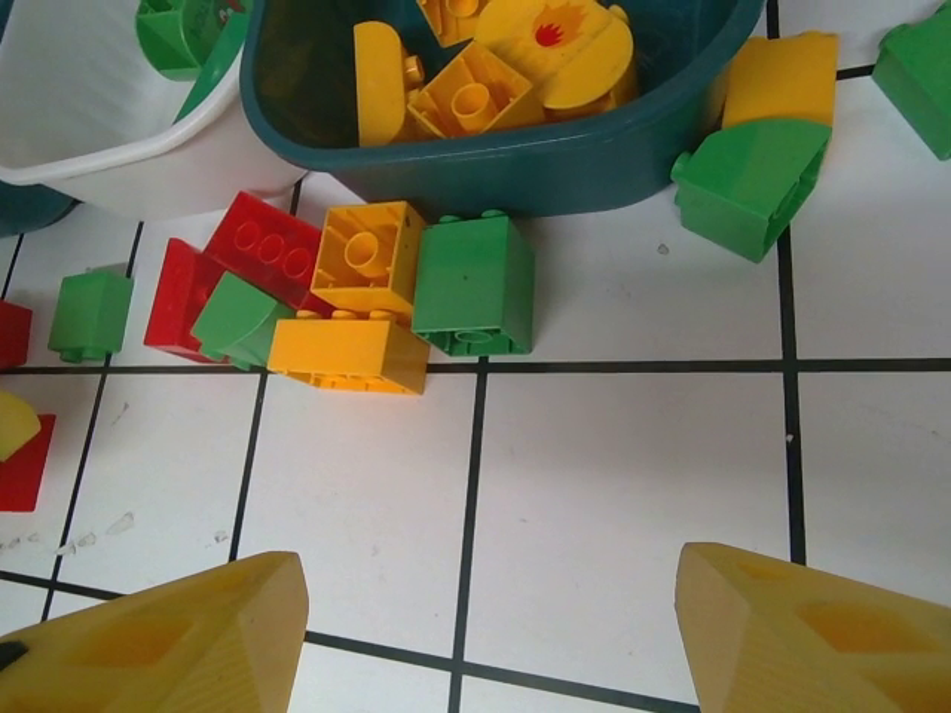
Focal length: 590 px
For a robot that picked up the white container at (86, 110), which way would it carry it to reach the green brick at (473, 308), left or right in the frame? right
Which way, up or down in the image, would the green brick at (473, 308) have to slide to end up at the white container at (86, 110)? up
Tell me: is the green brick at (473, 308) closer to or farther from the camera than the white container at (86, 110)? closer
